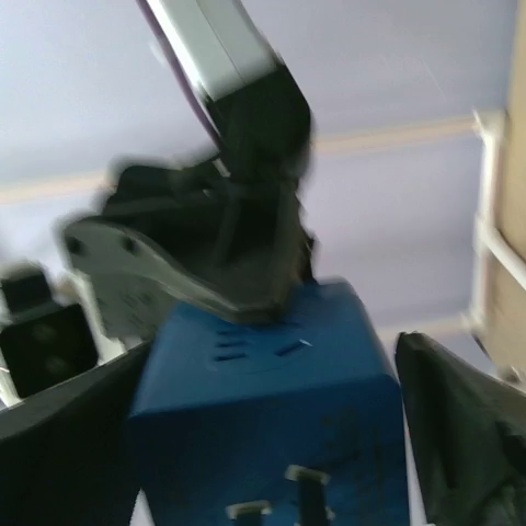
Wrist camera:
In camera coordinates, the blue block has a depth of 95 millimeters.
